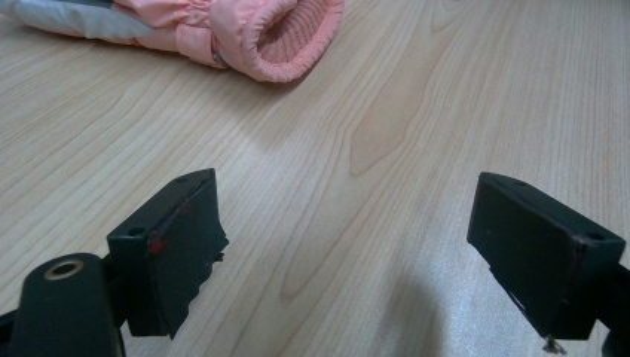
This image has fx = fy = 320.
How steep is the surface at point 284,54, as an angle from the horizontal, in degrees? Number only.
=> 66
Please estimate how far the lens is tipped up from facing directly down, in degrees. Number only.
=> 35
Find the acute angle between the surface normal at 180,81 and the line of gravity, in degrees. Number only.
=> 0
